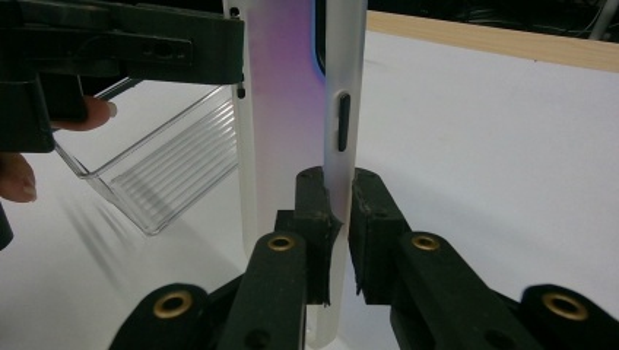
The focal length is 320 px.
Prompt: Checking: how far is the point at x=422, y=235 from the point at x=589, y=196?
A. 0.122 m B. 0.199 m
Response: B. 0.199 m

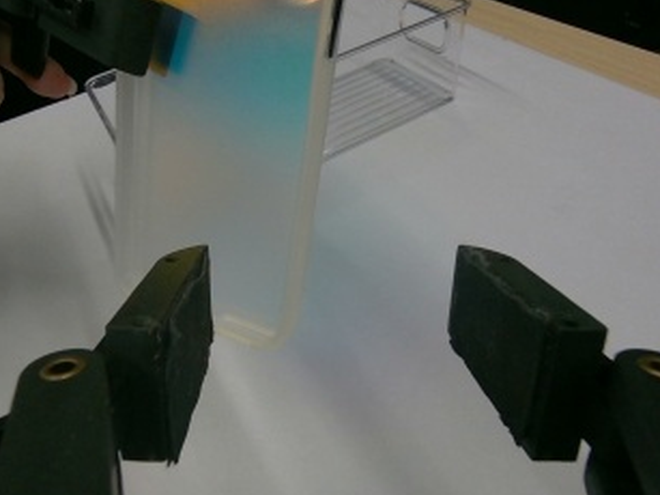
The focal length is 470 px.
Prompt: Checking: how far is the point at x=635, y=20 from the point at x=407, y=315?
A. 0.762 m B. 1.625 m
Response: B. 1.625 m

